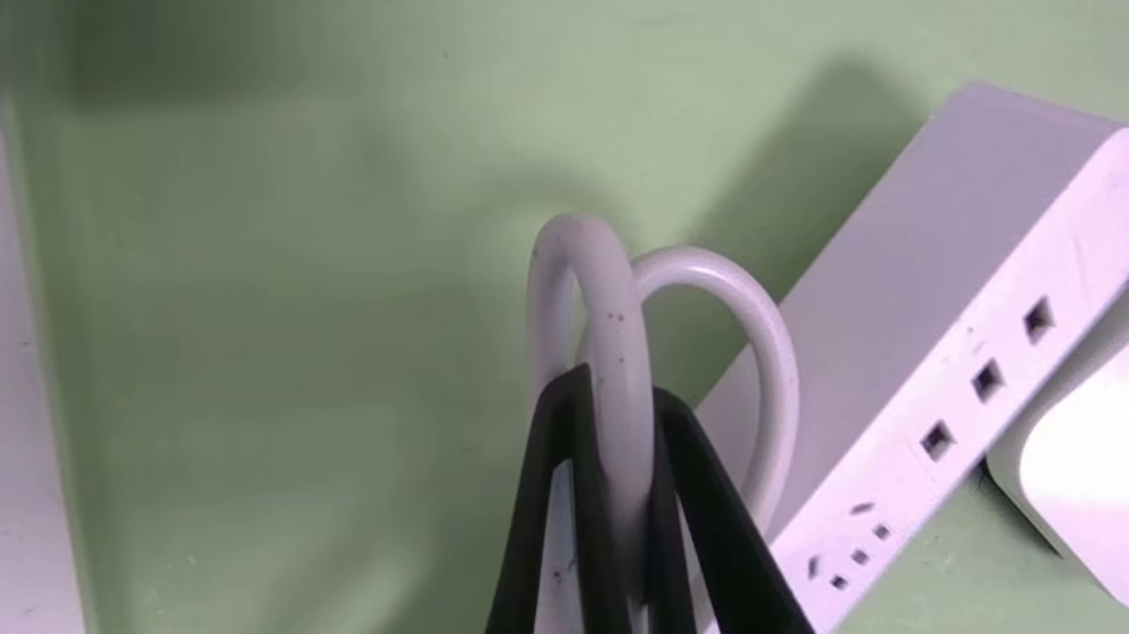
grip width for the power strip at (973,268) - 4.6 centimeters.
longest extent of the power strip at (973,268) - 8.0 centimeters.
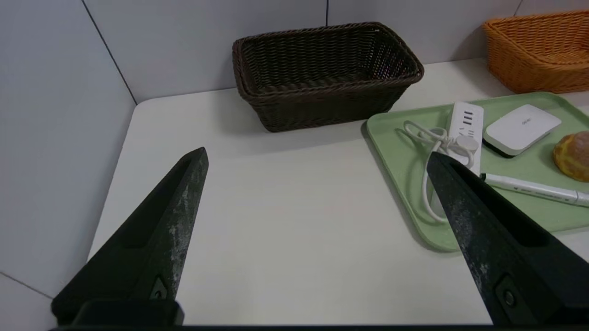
longest extent of the brown basket at (322,76) - 29.3 centimeters.
